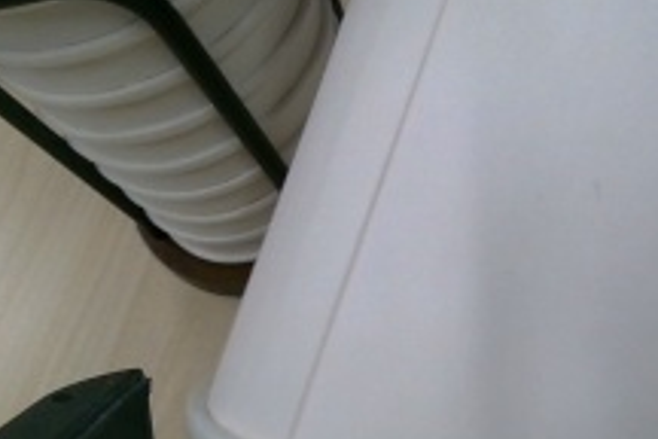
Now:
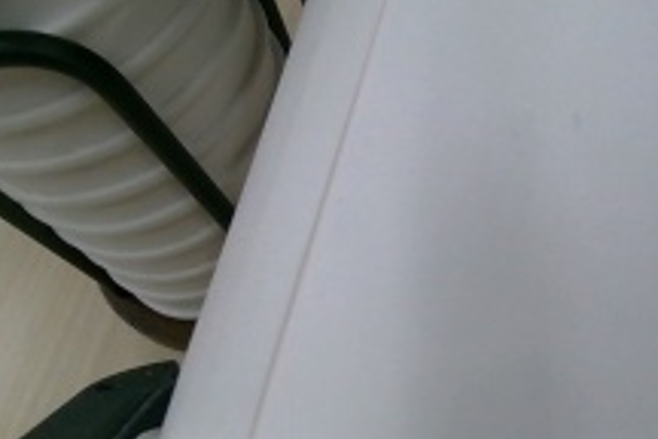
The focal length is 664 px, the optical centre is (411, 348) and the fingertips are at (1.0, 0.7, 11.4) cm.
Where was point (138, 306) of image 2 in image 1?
[175, 248]
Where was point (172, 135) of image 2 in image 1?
[221, 75]
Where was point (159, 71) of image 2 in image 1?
[212, 6]
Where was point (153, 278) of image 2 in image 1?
[192, 220]
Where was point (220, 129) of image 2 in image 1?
[267, 69]
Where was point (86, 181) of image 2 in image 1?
[133, 118]
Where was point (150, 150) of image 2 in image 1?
[200, 89]
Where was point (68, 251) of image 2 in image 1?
[108, 188]
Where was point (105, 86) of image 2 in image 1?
[159, 21]
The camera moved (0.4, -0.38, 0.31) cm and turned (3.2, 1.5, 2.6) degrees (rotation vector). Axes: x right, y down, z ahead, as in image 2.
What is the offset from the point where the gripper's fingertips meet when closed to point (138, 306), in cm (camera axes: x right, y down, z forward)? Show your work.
Same point in image 1: (175, 248)
Lens distortion: small
With the camera's turn undone = (175, 248) rotated by (-3.2, -1.5, -2.6) degrees = (153, 296)
Parallax in x = 153 - 138 = 15 px
Pixels from centre = 153 - 411 = -258 px
Depth = (focal length * move right - pixels from centre * move ahead) / parallax = (664 * 0.4 - (-258) * 0.31) / 15 = (265.6 - (-79.98)) / 15 = 345.58 / 15 = 23.0 cm
Right of the camera = (x - centre x) * depth / focal length = (138 - 411) * 23.0 / 664 = -9.5 cm
Down from the camera = (y - centre y) * depth / focal length = (306 - 348) * 23.0 / 664 = -1.5 cm
From the fingertips = (right, down, depth) - fingertips = (-9.5, -1.5, 23.0) - (1.0, 0.7, 11.4) = (-10.5, -2.2, 11.6) cm
If I closed now, would that point be between the fingertips? no
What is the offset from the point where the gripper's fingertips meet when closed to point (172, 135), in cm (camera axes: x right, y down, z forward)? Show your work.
Same point in image 1: (221, 75)
Lens distortion: small
With the camera's turn undone = (221, 75) rotated by (-3.2, -1.5, -2.6) degrees = (195, 125)
Parallax in x = 195 - 172 = 23 px
Pixels from centre = 195 - 411 = -216 px
Depth = (focal length * move right - pixels from centre * move ahead) / parallax = (664 * 0.4 - (-216) * 0.31) / 23 = (265.6 - (-66.96)) / 23 = 332.56 / 23 = 14.5 cm
Right of the camera = (x - centre x) * depth / focal length = (172 - 411) * 14.5 / 664 = -5.2 cm
Down from the camera = (y - centre y) * depth / focal length = (135 - 348) * 14.5 / 664 = -4.7 cm
From the fingertips = (right, down, depth) - fingertips = (-5.2, -4.7, 14.5) - (1.0, 0.7, 11.4) = (-6.2, -5.4, 3.1) cm
If I closed now, would that point be between the fingertips? no
